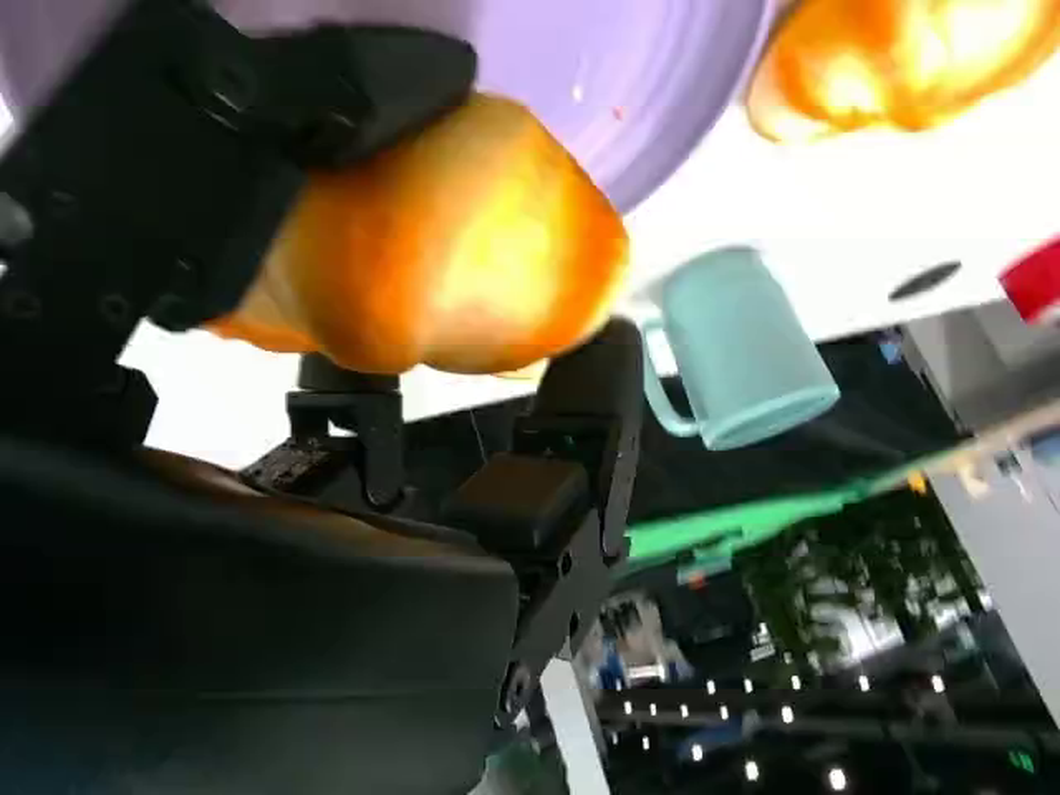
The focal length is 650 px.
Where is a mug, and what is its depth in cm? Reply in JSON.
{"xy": [756, 380], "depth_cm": 34.1}
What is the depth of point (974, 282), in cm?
55.6
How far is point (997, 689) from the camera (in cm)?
371.4
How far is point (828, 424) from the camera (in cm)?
91.1
